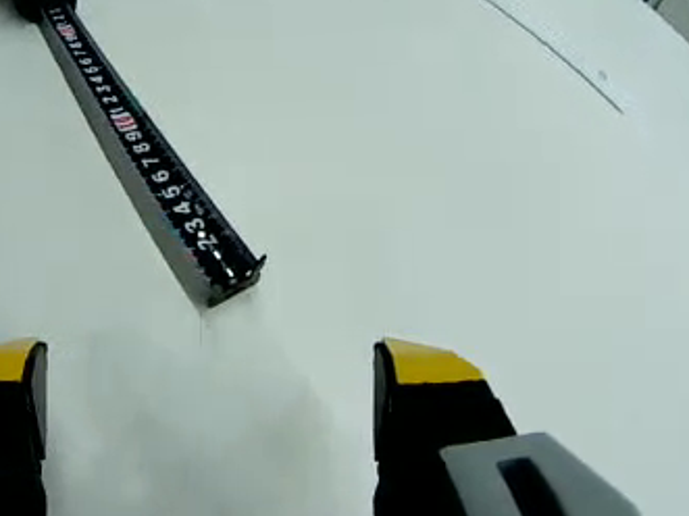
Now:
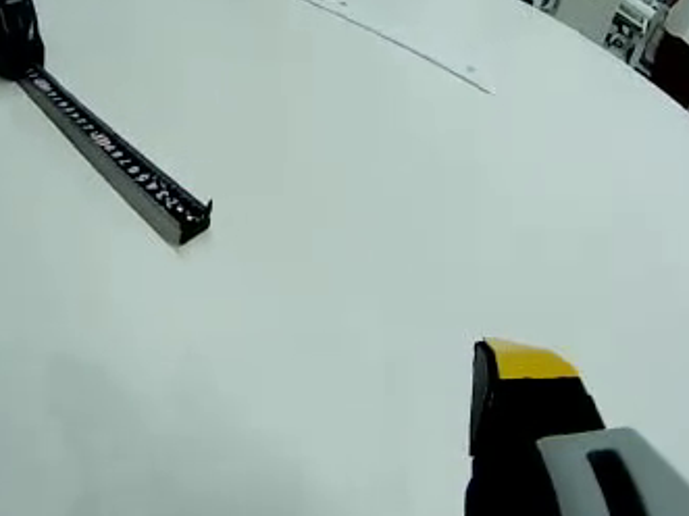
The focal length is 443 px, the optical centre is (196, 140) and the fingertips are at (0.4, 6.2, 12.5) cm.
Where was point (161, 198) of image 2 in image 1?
[192, 231]
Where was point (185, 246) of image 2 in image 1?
[215, 309]
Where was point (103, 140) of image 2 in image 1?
[126, 122]
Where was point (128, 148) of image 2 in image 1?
[157, 141]
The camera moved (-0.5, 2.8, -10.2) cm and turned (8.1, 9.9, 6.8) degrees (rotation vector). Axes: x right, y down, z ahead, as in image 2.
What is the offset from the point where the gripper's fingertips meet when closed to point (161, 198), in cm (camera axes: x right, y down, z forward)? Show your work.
Same point in image 1: (192, 231)
Lens distortion: small
With the camera's turn undone = (192, 231) rotated by (-8.1, -9.9, -6.8) degrees = (128, 305)
Disparity in y = 305 - 198 = 107 px
Pixels from centre = 305 - 140 = 165 px
Depth = (focal length × move down - pixels from centre × move ahead) / disparity = (443 × 2.8 - 165 × (-10.2)) / 107 = (1240.4 - (-1683)) / 107 = 2923.4 / 107 = 27.3 cm
Right of the camera = (x - centre x) × depth / focal length = (161 - 196) × 27.3 / 443 = -2.2 cm
Down from the camera = (y - centre y) × depth / focal length = (198 - 140) × 27.3 / 443 = 3.6 cm
Offset = (right, down, depth) - fingertips = (-2.2, 3.6, 27.3) - (0.4, 6.2, 12.5) = (-2.6, -2.6, 14.8) cm
Between the fingers? no
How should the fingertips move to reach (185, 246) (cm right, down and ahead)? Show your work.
Same point in image 1: (215, 309)
Lens distortion: small
With the camera's turn undone = (215, 309) rotated by (-8.1, -9.9, -6.8) degrees = (162, 387)
Disparity in y = 387 - 246 = 141 px
Pixels from centre = 387 - 140 = 247 px
Depth = (focal length × move down - pixels from centre × move ahead) / disparity = (443 × 2.8 - 247 × (-10.2)) / 141 = (1240.4 - (-2519.4)) / 141 = 3759.8 / 141 = 26.7 cm
Right of the camera = (x - centre x) × depth / focal length = (185 - 196) × 26.7 / 443 = -0.7 cm
Down from the camera = (y - centre y) × depth / focal length = (246 - 140) × 26.7 / 443 = 6.4 cm
Offset = (right, down, depth) - fingertips = (-0.7, 6.4, 26.7) - (0.4, 6.2, 12.5) = (-1.1, 0.2, 14.2) cm
Between the fingers? no
